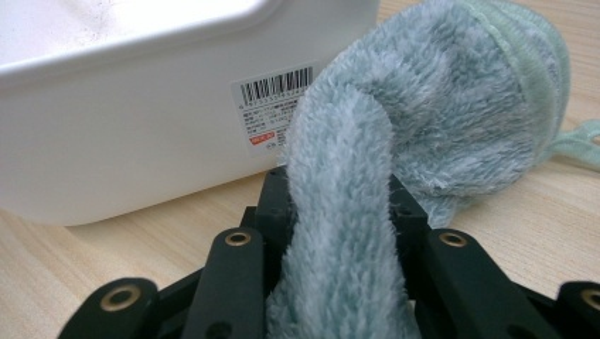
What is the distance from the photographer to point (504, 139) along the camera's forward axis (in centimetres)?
9.3

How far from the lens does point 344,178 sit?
0.071 m

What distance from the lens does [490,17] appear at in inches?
3.30

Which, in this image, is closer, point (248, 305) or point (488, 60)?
point (248, 305)

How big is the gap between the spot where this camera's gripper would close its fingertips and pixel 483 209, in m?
0.080

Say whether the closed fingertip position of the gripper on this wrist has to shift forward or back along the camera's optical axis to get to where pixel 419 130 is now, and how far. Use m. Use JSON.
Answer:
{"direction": "back", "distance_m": 0.020}

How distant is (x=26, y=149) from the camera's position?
0.082 metres

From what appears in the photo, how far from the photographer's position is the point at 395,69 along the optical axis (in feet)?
0.266

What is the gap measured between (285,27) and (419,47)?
3.7 centimetres

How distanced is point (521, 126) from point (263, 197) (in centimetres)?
7.8

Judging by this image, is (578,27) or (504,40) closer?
(504,40)

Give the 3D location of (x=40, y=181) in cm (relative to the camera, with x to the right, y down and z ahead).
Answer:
(-7.7, 0.4, 9.1)

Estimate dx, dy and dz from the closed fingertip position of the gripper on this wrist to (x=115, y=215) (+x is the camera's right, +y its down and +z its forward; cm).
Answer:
(-9.3, 1.5, 2.8)

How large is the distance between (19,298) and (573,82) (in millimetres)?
304

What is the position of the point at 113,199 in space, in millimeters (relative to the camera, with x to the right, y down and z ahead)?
(-68, 11, 113)

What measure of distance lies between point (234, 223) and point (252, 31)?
0.300ft

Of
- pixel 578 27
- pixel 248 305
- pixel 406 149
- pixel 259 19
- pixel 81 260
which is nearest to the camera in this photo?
pixel 248 305

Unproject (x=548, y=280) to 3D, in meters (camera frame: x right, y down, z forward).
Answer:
(0.098, 0.044, 0.120)

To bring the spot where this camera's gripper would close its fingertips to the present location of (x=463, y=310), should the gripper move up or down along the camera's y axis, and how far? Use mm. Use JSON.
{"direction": "down", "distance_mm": 17}

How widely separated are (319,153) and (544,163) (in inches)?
5.43

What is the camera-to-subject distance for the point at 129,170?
98mm

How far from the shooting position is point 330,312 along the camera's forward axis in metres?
0.060

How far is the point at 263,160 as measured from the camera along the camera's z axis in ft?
0.405

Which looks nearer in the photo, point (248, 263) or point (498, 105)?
point (248, 263)

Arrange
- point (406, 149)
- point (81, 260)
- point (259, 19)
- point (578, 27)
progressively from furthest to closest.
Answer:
point (578, 27) > point (81, 260) > point (406, 149) > point (259, 19)

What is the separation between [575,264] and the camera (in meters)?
0.123

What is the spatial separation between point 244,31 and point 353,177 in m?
0.044
